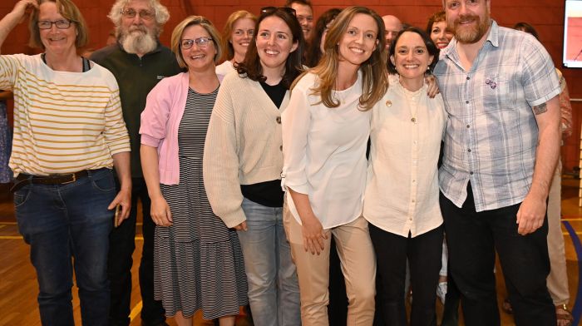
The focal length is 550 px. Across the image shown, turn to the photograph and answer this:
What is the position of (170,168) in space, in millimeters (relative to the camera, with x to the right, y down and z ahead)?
(-635, 28, 2869)

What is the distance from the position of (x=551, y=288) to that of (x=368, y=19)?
2.23 m

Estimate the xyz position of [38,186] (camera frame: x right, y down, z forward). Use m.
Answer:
(-1.19, 0.11, 2.59)

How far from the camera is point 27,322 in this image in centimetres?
360

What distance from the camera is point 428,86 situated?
260 cm

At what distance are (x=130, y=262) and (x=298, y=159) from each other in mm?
1486

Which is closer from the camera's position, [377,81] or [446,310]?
[377,81]

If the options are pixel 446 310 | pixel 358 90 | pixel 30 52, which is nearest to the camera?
pixel 358 90

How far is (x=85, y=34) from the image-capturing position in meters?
2.73

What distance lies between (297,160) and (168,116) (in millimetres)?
808

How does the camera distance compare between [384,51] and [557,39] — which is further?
[557,39]

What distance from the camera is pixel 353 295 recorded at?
8.59ft

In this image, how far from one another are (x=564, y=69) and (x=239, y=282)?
7.10m

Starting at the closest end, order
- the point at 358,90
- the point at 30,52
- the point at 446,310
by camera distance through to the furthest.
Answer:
the point at 358,90, the point at 446,310, the point at 30,52

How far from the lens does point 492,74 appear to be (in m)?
2.52

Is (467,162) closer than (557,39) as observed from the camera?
Yes

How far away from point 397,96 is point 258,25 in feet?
2.52

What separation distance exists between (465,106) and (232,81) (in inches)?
44.1

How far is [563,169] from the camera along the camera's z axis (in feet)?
26.9

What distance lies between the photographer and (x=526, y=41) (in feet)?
8.24

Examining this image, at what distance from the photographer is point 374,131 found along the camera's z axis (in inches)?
102

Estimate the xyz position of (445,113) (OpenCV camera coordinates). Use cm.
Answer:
(74, -24, 261)

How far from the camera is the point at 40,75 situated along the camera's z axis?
2586mm
